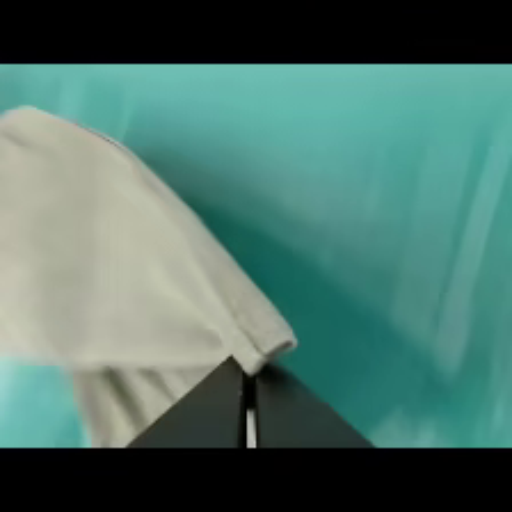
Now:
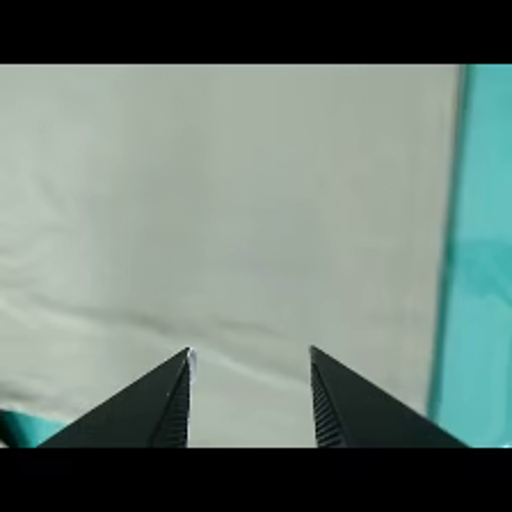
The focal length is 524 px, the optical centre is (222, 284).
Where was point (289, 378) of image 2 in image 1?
out of view
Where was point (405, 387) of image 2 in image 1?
out of view
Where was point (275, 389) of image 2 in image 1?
out of view
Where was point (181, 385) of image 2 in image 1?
on the gripper
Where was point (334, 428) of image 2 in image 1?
on the gripper
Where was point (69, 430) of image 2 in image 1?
on the gripper
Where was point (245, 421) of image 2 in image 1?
out of view
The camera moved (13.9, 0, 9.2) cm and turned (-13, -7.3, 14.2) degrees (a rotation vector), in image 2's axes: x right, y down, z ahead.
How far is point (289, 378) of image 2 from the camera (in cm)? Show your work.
Same point in image 1: out of view, so can't triangulate
Depth ~ 36.6 cm
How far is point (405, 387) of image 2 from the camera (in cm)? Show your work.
Same point in image 1: out of view, so can't triangulate
Depth ~ 33.6 cm
